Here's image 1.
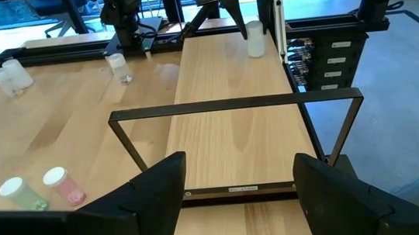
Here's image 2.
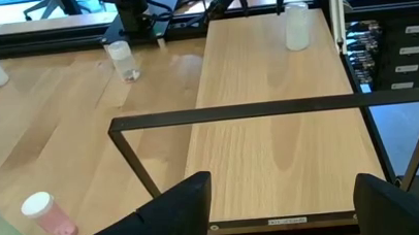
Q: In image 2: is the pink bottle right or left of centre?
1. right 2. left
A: 2
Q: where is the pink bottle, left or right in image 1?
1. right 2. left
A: 2
